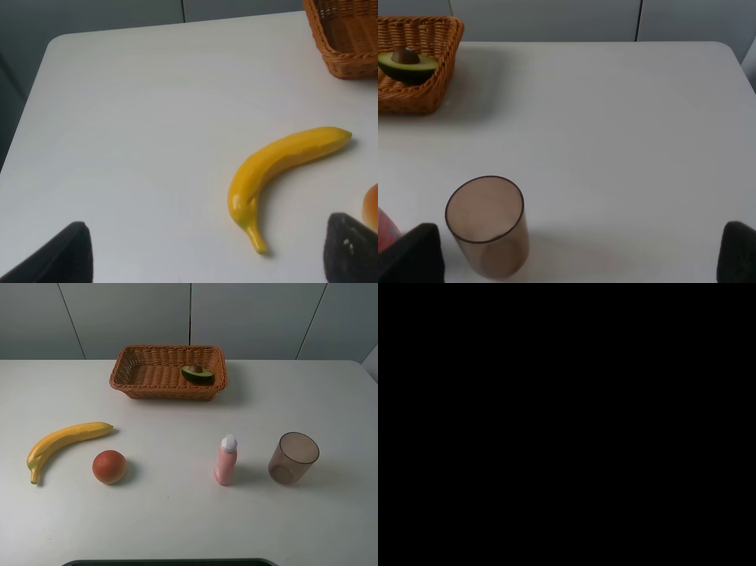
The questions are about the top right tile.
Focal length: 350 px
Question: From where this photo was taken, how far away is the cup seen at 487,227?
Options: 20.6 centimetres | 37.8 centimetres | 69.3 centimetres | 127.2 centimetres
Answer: 37.8 centimetres

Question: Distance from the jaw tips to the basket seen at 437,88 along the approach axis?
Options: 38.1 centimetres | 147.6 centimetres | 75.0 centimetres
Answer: 38.1 centimetres

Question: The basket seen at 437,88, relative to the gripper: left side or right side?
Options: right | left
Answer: left

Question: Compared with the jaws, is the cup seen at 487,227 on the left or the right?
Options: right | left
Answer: left

